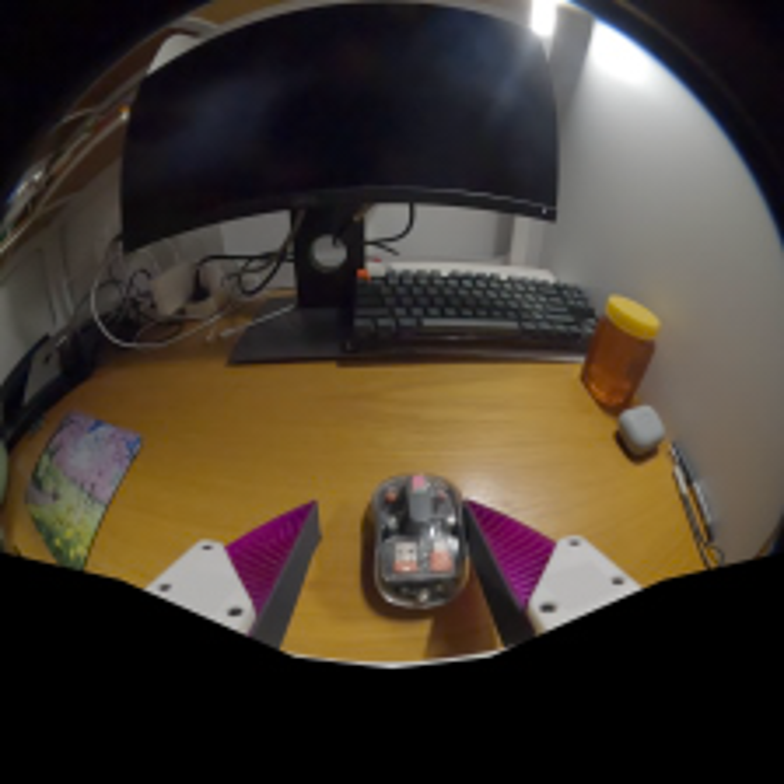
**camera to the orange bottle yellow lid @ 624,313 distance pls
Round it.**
25 cm

